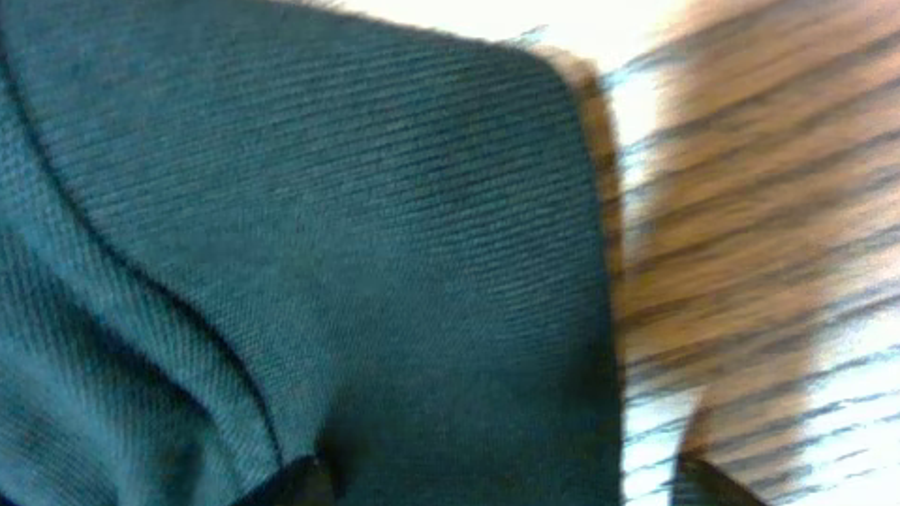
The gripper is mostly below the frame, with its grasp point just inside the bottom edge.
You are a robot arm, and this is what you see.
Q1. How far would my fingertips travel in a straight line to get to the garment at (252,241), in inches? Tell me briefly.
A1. Something like 2.1 inches.

